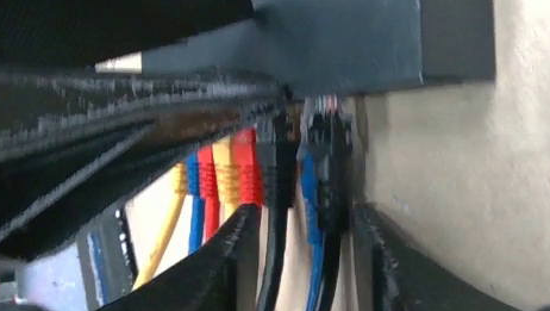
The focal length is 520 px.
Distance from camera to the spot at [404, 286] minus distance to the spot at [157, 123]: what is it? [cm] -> -3.1
